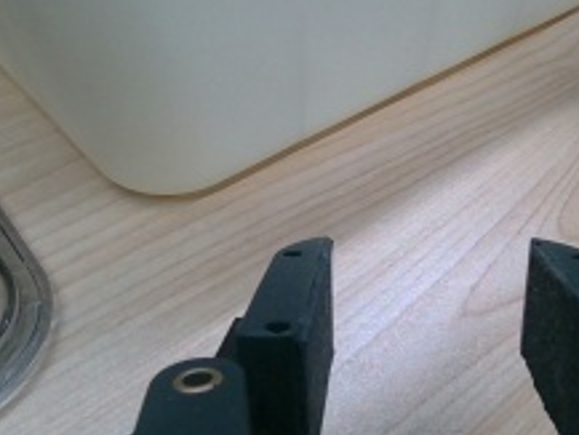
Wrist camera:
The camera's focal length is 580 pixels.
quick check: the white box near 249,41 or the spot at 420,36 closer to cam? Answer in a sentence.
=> The white box near 249,41 and the spot at 420,36 differ in depth, and the closer of them is the white box near 249,41.
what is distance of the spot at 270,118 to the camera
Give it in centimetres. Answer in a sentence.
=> The distance from the camera to the spot at 270,118 is 17.8 cm.
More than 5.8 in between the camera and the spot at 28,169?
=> yes
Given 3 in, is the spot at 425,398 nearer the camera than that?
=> no
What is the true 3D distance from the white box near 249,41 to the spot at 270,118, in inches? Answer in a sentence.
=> The white box near 249,41 and the spot at 270,118 are 1.1 in apart.
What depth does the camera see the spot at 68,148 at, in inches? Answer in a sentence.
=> The z-distance from the camera to the spot at 68,148 is 7.9 in.
